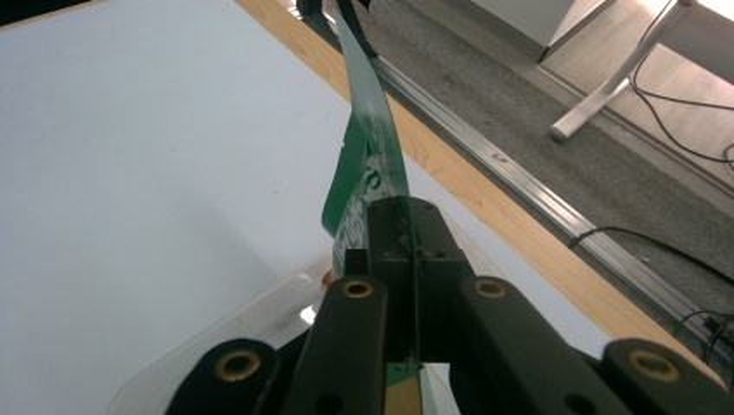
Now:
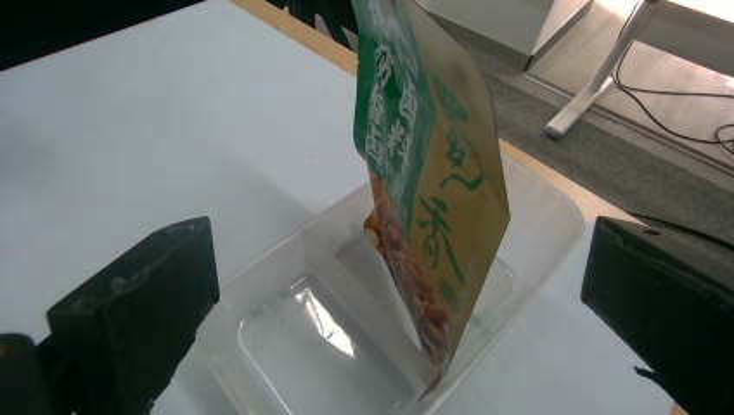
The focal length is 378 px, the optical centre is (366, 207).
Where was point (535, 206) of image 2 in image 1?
hidden
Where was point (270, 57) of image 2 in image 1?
[247, 59]
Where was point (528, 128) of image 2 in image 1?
[533, 127]
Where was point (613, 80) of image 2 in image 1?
[630, 82]
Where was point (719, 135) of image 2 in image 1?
[728, 154]
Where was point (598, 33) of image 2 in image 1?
[622, 27]
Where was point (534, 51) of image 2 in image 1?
[551, 42]
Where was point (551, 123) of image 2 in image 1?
[557, 124]
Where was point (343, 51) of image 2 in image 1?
[333, 54]
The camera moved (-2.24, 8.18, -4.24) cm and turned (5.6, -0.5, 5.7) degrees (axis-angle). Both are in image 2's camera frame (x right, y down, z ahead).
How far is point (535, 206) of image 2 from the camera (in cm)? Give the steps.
In image 1: hidden, so can't triangulate
Depth by eye ≈ 28.2 cm
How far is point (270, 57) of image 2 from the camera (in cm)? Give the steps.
In image 1: (247, 59)
Lens distortion: small
Corrected for the turn = (247, 59) rotated by (-5.6, 0.5, -5.7) degrees = (242, 112)
Parallax in y = 112 - 57 = 55 px
Pixels from centre = 112 - 207 = -95 px
Depth = (focal length · move down - pixels from centre · move ahead) / parallax = (378 · 8.18 - (-95) · (-4.24)) / 55 = (3092.04 - 402.8) / 55 = 2689.24 / 55 = 48.9 cm
